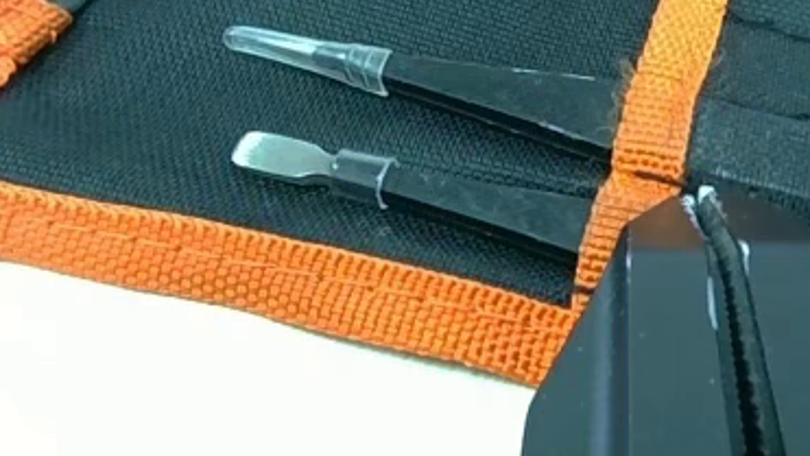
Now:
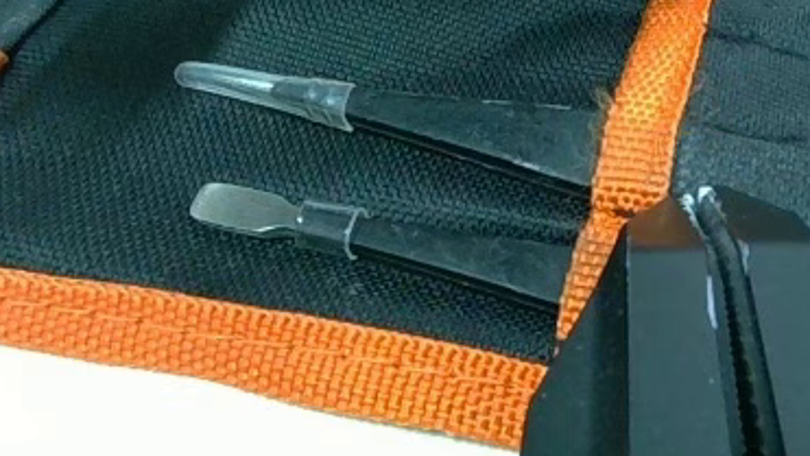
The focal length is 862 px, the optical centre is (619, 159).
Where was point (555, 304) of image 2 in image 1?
[574, 253]
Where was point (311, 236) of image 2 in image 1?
[344, 182]
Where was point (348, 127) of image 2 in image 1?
[383, 91]
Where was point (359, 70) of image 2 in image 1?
[394, 37]
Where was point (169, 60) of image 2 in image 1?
[219, 25]
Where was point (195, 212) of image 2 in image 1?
[236, 158]
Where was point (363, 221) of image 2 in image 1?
[394, 170]
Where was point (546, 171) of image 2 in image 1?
[570, 133]
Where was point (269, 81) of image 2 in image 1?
[311, 45]
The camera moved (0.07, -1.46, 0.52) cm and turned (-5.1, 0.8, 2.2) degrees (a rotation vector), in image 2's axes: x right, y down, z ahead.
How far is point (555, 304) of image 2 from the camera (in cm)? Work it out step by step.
Match in image 1: (574, 253)
Lens distortion: small
With the camera's turn undone = (574, 253) rotated by (5.1, -0.8, -2.2) degrees = (564, 178)
Shift in y = 178 − 304 = -126 px
Pixels from centre = 178 − 159 = 19 px
Depth = (focal length × move down − pixels from centre × move ahead) ÷ shift = (862 × (-1.46) − 19 × 0.52) ÷ (-126) = (-1258.52 − 9.88) ÷ (-126) = -1268.4 ÷ (-126) = 10.1 cm
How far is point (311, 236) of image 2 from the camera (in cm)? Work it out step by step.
Match in image 1: (344, 182)
Lens distortion: small
With the camera's turn undone = (344, 182) rotated by (5.1, -0.8, -2.2) degrees = (330, 116)
Shift in y = 116 − 236 = -120 px
Pixels from centre = 116 − 159 = -43 px
Depth = (focal length × move down − pixels from centre × move ahead) ÷ shift = (862 × (-1.46) − (-43) × 0.52) ÷ (-120) = (-1258.52 − (-22.36)) ÷ (-120) = -1236.16 ÷ (-120) = 10.3 cm
